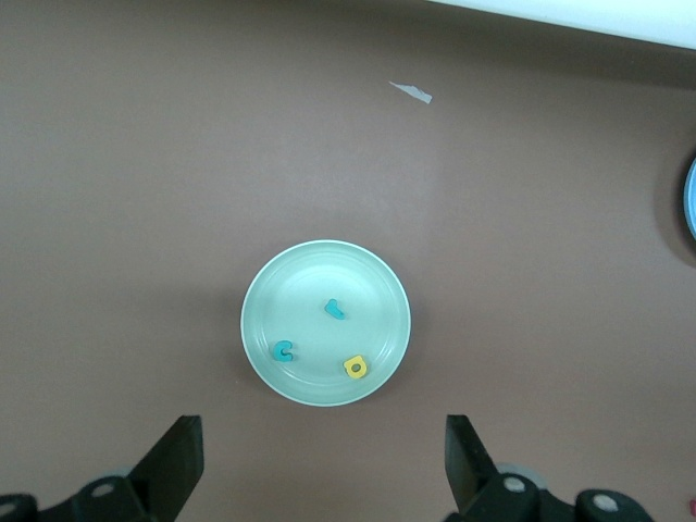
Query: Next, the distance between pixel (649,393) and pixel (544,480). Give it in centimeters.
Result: approx 18.3 centimeters
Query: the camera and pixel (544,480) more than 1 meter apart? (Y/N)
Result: N
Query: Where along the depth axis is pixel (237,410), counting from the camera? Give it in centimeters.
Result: Maybe 52.0 centimeters.
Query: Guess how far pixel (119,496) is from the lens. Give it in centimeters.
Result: About 10.1 centimeters from the camera.
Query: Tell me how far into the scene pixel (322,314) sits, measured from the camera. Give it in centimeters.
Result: Approximately 51.4 centimeters.
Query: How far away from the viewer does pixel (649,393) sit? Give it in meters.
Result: Approximately 0.558 meters.
